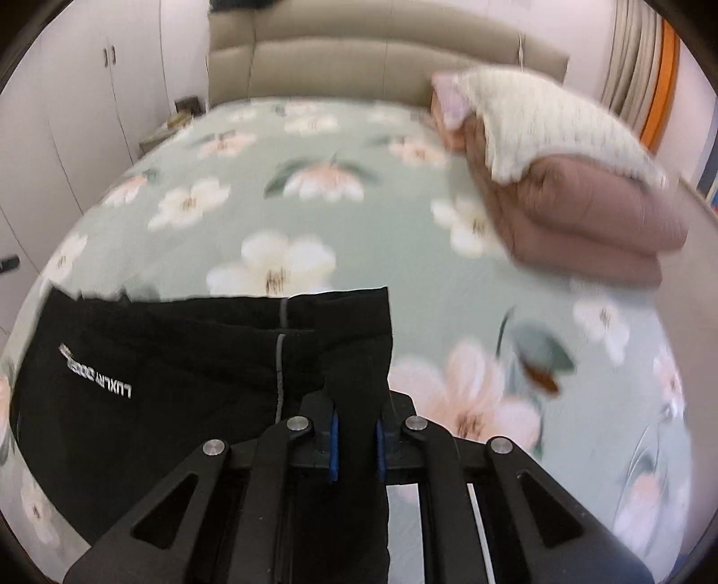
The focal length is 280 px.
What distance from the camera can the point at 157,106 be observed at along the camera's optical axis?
1.171m

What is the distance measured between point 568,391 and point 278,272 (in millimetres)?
489

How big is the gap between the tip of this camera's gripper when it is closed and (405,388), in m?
0.204

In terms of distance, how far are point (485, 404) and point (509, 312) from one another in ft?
0.548

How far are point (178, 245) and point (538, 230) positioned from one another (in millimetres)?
681

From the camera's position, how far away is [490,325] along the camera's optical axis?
1.235 feet

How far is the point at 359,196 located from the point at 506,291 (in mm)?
349

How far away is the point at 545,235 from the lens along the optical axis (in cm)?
42.5

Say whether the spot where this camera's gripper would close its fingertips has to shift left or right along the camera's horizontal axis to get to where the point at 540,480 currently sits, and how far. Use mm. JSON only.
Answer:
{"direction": "right", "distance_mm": 43}

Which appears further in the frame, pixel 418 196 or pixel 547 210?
pixel 418 196

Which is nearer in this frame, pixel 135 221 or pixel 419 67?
pixel 135 221

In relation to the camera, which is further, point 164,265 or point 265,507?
point 164,265

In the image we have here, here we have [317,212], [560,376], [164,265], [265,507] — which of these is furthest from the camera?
[317,212]

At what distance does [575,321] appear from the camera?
394mm

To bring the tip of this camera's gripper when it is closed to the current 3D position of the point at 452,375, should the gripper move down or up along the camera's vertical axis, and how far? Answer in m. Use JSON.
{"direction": "down", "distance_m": 0.059}

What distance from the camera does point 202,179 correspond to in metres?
0.589

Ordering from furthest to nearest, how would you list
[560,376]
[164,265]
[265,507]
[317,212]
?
[317,212], [164,265], [560,376], [265,507]

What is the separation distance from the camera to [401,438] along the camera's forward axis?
0.070 m

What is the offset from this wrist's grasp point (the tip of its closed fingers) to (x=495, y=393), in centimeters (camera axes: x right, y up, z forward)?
(17.9, -8.5, 18.2)

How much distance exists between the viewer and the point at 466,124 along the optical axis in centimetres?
71.0

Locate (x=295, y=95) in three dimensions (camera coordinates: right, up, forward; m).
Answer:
(-0.315, 1.051, 1.102)

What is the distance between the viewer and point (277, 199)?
0.533 meters

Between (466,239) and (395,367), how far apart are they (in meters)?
0.310

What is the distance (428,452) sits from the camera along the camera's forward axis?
0.062 metres

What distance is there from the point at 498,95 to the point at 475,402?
775 mm

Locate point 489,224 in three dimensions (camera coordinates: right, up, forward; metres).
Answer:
(0.294, 0.167, 0.543)

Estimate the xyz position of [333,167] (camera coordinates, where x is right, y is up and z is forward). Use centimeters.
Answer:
(-5.8, 33.2, 63.5)
